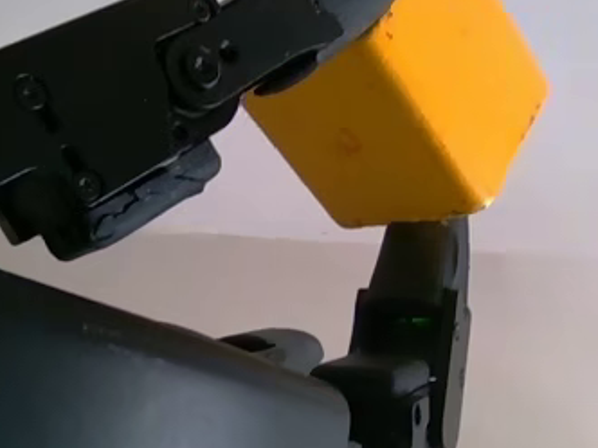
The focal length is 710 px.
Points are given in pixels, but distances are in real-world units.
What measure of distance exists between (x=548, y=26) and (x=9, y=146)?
1.205 ft

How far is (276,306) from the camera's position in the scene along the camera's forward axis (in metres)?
0.655

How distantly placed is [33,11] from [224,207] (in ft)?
0.873

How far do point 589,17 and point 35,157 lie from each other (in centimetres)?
36.8

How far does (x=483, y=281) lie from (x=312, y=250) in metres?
0.184

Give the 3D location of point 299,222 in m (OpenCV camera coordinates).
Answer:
(0.001, -0.002, 0.631)

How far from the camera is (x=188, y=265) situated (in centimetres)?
64.8

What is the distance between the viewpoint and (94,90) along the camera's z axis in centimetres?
8.4

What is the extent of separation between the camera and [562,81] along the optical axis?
17.21 inches

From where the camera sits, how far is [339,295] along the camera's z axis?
66.0cm

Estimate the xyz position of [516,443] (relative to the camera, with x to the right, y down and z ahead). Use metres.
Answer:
(0.213, 0.216, 0.697)

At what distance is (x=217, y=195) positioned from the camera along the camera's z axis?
0.580m

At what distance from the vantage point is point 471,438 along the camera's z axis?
692mm

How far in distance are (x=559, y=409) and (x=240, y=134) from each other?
0.446m

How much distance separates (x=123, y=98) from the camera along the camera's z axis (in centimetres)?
8.7

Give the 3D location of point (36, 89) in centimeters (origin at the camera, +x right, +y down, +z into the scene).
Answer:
(-3.0, -1.6, 8.1)

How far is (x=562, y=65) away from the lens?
42.3 centimetres

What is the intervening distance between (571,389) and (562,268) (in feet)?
0.401
